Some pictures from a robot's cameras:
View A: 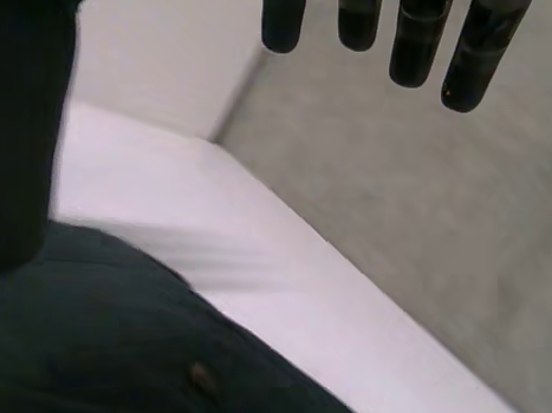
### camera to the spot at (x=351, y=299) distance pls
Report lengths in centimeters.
62.3

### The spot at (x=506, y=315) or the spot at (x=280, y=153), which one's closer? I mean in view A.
spot at (x=506, y=315)

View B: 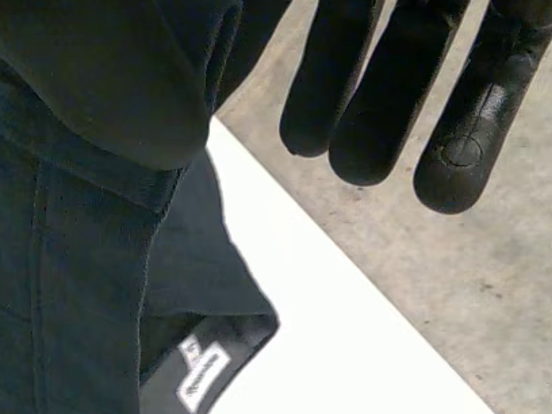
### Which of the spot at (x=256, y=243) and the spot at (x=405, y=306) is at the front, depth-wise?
spot at (x=256, y=243)

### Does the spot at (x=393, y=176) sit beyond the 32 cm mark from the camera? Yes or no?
Yes

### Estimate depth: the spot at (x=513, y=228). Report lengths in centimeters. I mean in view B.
64.4

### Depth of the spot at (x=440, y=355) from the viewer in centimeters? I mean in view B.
69.3

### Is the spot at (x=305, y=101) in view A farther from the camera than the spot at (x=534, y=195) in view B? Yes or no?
Yes

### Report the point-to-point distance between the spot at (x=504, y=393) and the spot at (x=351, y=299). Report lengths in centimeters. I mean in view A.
21.3

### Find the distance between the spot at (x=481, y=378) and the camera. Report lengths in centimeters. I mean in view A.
58.2

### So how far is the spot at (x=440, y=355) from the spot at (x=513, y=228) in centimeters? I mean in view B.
19.0

